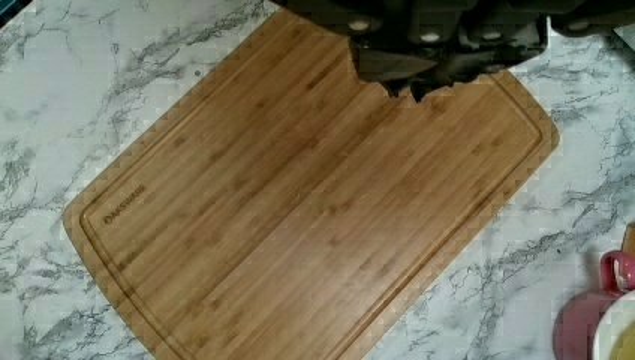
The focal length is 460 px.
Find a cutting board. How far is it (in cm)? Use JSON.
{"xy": [315, 203], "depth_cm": 43.3}
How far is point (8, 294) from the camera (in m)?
0.436
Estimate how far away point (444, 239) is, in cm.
42.4
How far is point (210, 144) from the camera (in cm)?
44.9
